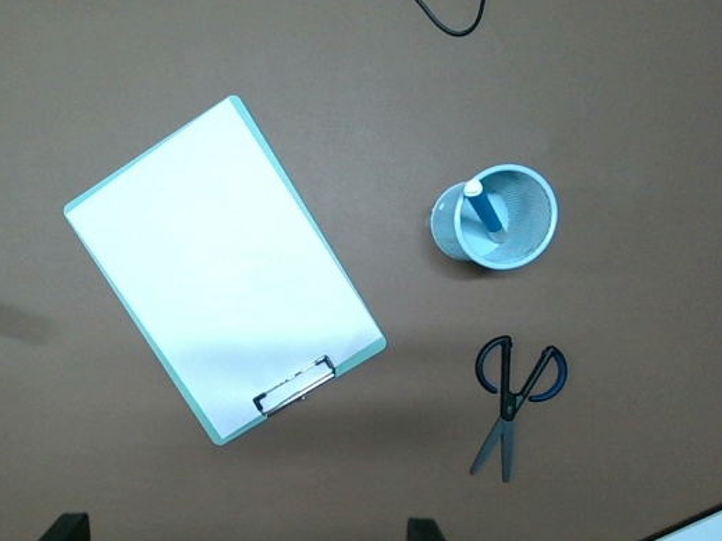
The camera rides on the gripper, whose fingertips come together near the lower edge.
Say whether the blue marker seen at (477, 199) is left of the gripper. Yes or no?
No

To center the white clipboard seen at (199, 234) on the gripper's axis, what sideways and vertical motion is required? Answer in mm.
79 left; 118 up

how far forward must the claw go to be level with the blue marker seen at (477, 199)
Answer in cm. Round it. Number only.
32

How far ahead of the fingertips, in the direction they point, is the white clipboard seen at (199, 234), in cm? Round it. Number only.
42

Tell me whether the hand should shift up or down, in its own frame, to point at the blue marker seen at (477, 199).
up

